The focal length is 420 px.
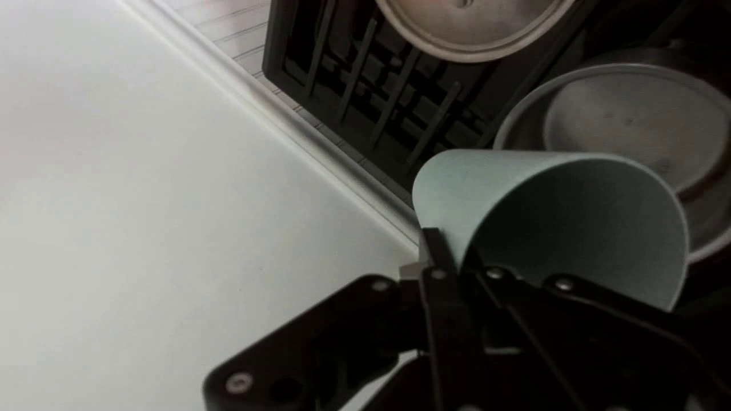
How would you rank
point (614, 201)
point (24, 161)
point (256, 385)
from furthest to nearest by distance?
1. point (24, 161)
2. point (614, 201)
3. point (256, 385)

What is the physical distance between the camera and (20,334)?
0.377 meters

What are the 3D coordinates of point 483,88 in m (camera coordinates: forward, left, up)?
(0.404, -0.111, 0.116)

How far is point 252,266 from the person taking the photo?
0.482 metres

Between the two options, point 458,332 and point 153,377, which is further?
point 153,377

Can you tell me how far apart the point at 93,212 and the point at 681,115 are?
538 mm

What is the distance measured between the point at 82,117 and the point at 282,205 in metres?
0.253

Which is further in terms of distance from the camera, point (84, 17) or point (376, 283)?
point (84, 17)

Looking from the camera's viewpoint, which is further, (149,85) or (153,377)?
(149,85)

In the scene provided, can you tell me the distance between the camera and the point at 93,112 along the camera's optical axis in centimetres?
50.1

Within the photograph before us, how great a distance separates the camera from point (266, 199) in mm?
531

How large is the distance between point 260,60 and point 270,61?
0.056 m

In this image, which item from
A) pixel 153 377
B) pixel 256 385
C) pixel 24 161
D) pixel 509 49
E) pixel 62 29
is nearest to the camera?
pixel 256 385

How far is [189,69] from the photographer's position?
575 mm

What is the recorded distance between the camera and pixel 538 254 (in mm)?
222

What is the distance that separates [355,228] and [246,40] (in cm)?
30.8

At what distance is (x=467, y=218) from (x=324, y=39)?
1.264 feet

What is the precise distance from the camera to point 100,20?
56.1 centimetres

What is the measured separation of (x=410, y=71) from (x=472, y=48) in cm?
8.1

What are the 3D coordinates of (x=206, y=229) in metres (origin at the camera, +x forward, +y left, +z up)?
(0.484, 0.187, -0.024)

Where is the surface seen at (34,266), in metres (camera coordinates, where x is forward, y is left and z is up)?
(0.407, 0.324, -0.057)

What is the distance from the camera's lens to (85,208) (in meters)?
0.449

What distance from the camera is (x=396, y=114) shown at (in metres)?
0.477
